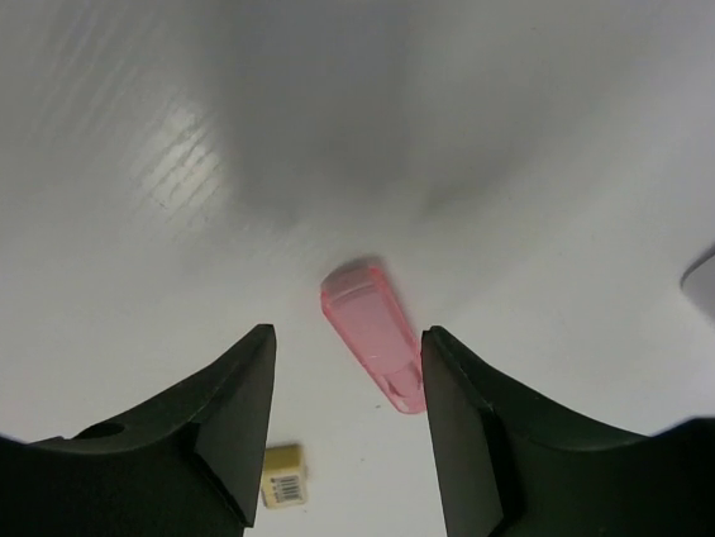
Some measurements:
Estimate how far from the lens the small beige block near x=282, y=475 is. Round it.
Close to 24 centimetres.
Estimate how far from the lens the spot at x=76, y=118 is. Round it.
Close to 15 centimetres.
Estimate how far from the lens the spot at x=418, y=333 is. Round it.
Close to 22 centimetres.
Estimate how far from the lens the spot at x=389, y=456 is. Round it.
Close to 27 centimetres.
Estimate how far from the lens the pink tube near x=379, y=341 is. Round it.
Close to 21 centimetres.
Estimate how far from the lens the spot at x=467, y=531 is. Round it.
Close to 9 centimetres.
